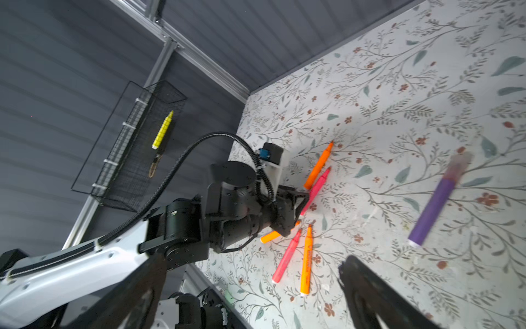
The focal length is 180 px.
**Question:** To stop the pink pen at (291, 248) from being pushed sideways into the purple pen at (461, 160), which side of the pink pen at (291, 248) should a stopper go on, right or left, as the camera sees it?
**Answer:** right

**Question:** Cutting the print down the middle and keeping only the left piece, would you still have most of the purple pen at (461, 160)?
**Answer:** no

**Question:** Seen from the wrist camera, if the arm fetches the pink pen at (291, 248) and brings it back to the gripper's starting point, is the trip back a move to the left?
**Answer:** yes

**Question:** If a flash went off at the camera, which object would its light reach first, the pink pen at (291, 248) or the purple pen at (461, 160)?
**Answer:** the purple pen

